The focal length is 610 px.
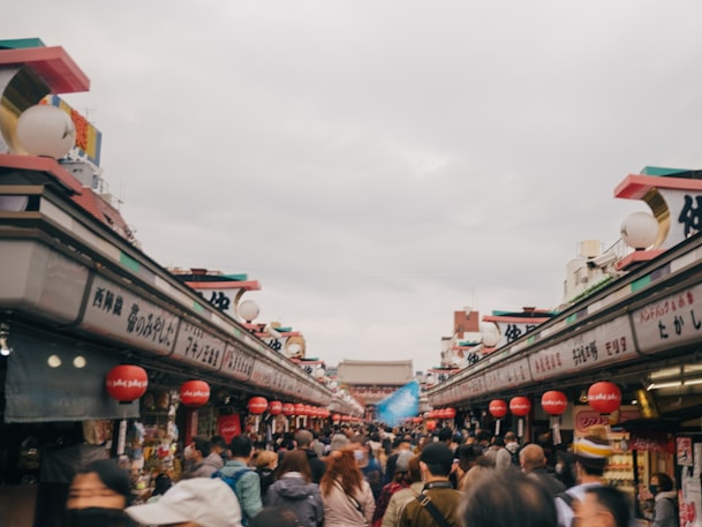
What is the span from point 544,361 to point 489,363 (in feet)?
19.6

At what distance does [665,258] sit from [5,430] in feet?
29.2

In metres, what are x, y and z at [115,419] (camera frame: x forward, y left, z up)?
(8.15, 3.10, -2.08)

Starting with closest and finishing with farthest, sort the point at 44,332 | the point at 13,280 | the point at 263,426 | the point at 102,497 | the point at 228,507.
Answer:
1. the point at 228,507
2. the point at 102,497
3. the point at 13,280
4. the point at 44,332
5. the point at 263,426

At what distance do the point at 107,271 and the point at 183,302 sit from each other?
3288 millimetres

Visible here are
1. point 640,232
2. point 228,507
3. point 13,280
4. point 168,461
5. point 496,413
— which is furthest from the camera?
point 496,413

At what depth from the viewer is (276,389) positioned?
69.6 feet

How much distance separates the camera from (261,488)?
839cm

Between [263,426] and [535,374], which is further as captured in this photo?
[263,426]

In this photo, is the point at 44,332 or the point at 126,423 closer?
the point at 44,332

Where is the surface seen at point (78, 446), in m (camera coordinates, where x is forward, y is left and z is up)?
(7.91, 3.48, -2.37)

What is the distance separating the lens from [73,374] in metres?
6.92

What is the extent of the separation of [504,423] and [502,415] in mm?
4902

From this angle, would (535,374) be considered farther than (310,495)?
Yes

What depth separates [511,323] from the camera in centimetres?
2159

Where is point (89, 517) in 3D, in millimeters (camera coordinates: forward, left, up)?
(3161, 1352, -1320)

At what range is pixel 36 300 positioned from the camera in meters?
5.41

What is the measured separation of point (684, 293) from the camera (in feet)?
21.0

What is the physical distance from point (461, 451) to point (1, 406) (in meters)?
6.54

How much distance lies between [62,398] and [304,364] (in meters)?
32.3

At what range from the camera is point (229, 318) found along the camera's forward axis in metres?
13.7

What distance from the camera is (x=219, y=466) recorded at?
887 centimetres

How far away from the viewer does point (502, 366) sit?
53.6 ft
